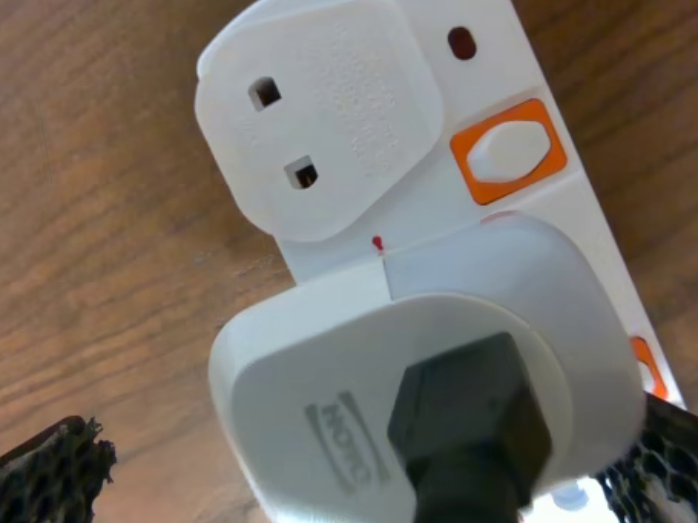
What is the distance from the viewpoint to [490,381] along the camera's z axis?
5.6 centimetres

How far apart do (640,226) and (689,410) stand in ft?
0.157

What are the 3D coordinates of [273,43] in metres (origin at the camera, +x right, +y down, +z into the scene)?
(-0.015, -0.045, 0.101)

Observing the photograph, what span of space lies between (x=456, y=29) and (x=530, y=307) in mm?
59

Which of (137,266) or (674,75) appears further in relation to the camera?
(137,266)

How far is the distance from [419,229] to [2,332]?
5.62 inches

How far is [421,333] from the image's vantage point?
0.074 meters

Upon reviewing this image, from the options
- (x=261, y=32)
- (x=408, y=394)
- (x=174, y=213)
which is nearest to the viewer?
(x=408, y=394)

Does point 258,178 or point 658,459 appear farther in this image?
point 258,178

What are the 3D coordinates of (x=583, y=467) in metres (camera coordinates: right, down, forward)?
(0.035, 0.031, 0.076)

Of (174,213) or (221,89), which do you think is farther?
(174,213)

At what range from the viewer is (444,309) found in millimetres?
73

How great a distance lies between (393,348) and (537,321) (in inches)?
0.83

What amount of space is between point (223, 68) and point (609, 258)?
3.53 inches

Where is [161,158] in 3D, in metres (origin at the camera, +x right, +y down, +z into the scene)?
(-0.053, -0.029, 0.139)

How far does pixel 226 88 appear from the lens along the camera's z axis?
103 mm

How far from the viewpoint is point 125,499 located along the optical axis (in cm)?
16.0

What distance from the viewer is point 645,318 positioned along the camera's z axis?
10.8 cm

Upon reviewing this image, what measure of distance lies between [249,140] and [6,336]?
0.385 ft

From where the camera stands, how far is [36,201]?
0.485ft

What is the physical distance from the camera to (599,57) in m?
0.116

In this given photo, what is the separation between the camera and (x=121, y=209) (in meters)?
0.143

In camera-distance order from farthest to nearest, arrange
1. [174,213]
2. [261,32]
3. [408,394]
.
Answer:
[174,213] > [261,32] > [408,394]
